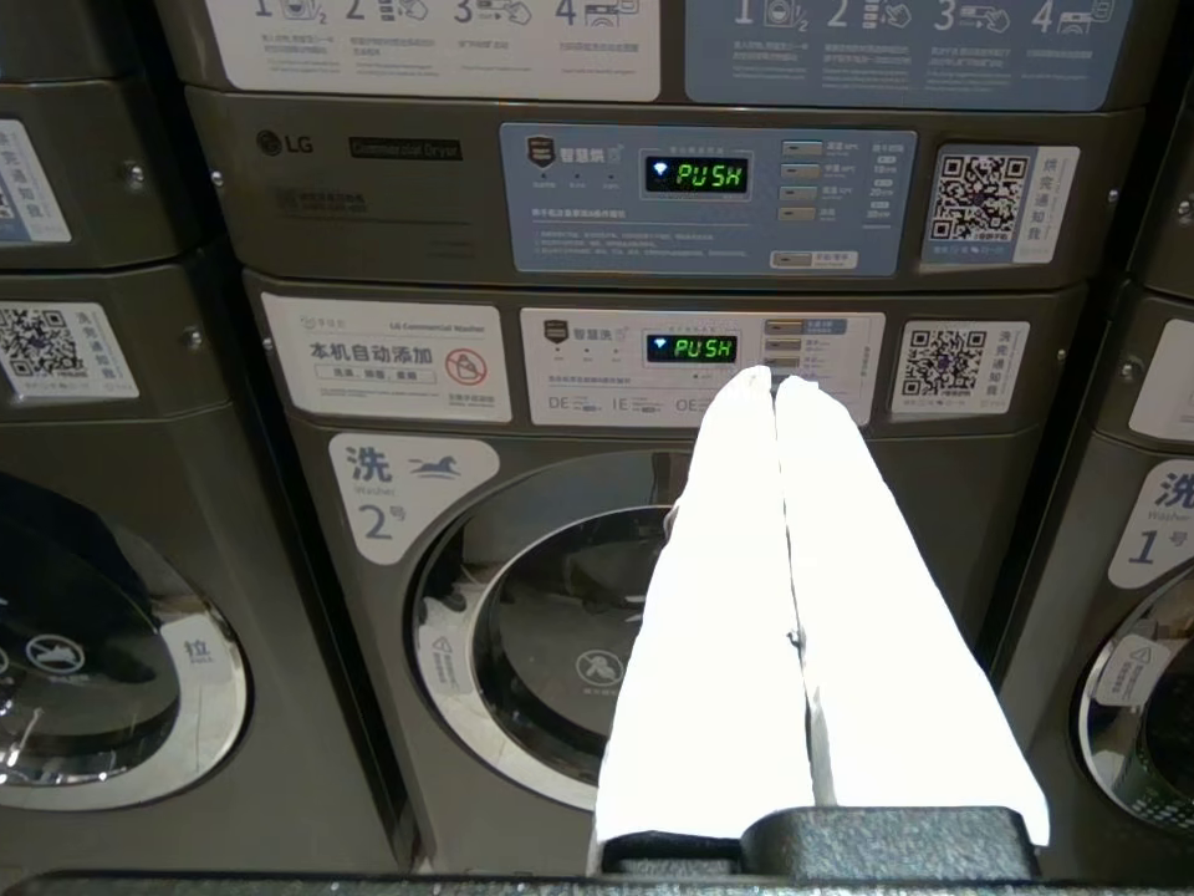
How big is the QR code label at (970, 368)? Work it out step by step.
True size ≈ 10.1 cm
Edge pixels: (897, 368), (1018, 368)
Size in the image = 1018 − 897 = 121 px
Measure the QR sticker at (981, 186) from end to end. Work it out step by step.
True size ≈ 6.1 cm
Edge pixels: (978, 241), (983, 154)
Size in the image = √((983 − 978)² + (241 − 154)²) = 87 px
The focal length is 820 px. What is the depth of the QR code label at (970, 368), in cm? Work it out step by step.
Depth = focal length × true size / size in the image = 820 × 10.1 / 121 = 68.4 cm
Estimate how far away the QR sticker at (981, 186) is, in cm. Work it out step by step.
Depth = focal length × true size / size in the image = 820 × 6.1 / 87 = 57.5 cm
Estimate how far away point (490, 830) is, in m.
1.042
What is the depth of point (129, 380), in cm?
67.2
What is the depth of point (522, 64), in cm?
52.1
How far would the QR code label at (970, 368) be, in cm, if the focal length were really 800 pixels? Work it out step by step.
Depth = focal length × true size / size in the image = 800 × 10.1 / 121 = 66.8 cm
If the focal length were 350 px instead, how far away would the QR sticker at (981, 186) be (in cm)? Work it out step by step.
Depth = focal length × true size / size in the image = 350 × 6.1 / 87 = 24.5 cm
